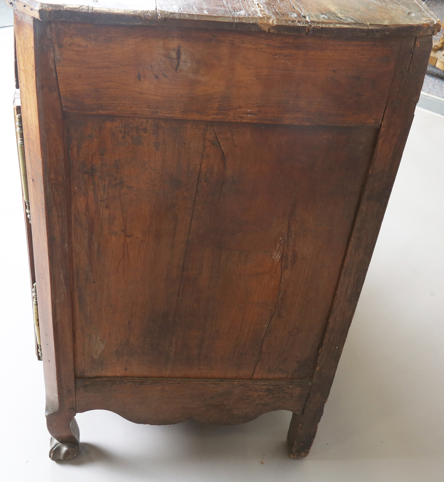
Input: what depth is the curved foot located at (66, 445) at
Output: From the viewpoint of this photo, the curved foot located at (66, 445) is 5.7 feet away.
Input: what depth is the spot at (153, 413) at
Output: From the viewpoint of this photo, the spot at (153, 413) is 5.6 feet away.
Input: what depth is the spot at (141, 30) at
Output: From the viewpoint of this photo, the spot at (141, 30) is 4.2 feet away.
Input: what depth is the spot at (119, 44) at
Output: From the viewpoint of this photo, the spot at (119, 44) is 4.2 feet away.
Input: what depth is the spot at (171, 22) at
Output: From the viewpoint of this photo, the spot at (171, 22) is 4.2 feet away.
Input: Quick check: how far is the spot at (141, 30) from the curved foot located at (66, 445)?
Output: The curved foot located at (66, 445) lies at a distance from the spot at (141, 30) of about 3.0 feet.
